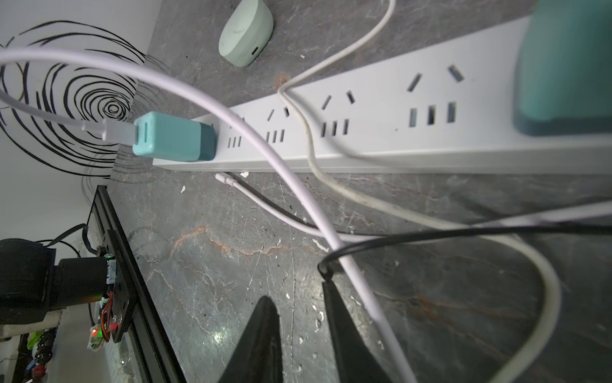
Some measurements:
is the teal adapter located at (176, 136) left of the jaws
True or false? True.
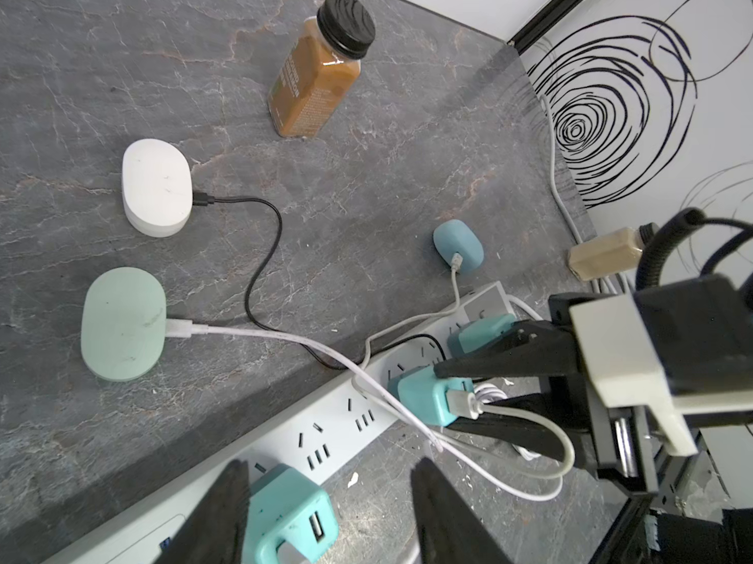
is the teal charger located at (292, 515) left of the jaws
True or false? True.
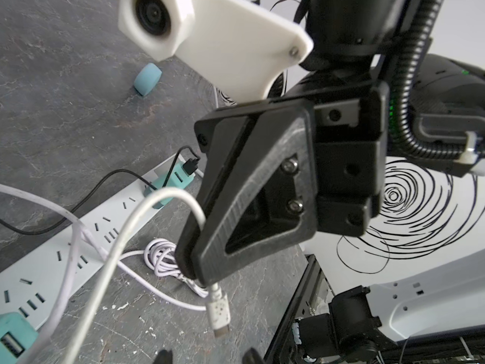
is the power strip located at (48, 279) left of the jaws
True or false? True.
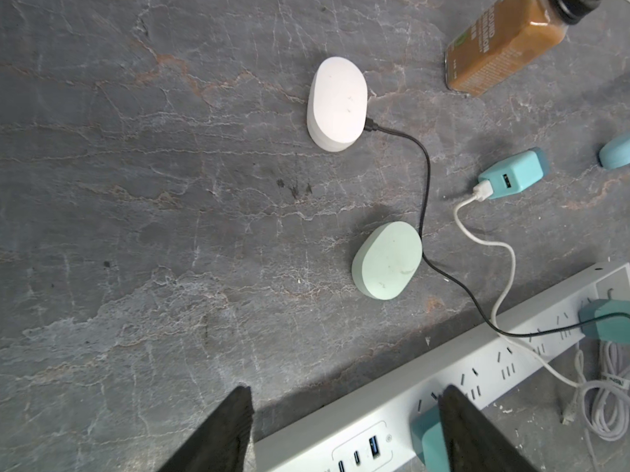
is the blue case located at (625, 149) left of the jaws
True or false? False.
